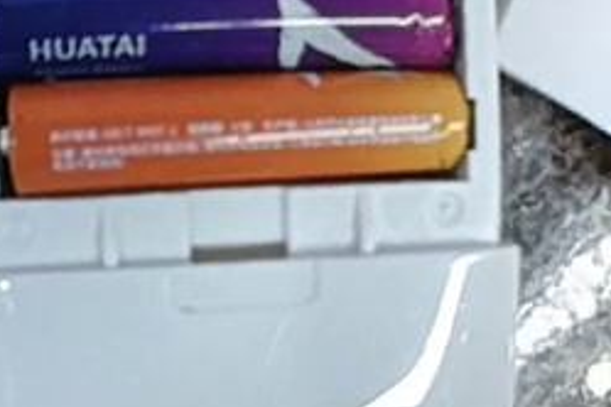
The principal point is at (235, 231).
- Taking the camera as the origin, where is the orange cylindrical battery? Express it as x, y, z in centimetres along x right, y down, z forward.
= (0.1, -0.9, 7.5)
